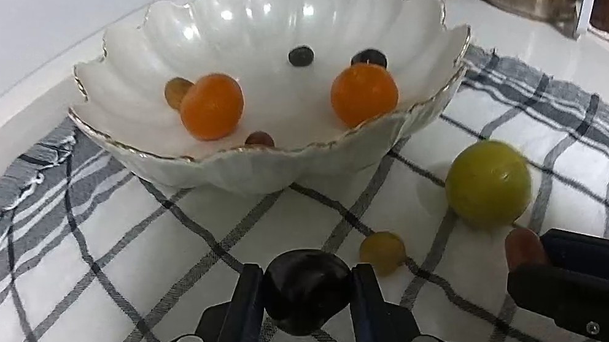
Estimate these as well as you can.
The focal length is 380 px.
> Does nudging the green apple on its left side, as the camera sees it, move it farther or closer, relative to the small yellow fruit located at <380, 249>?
Farther.
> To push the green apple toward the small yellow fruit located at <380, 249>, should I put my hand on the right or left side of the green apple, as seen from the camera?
Right.
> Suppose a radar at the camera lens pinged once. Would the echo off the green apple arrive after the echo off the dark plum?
Yes.
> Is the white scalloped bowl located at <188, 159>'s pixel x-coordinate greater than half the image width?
No.
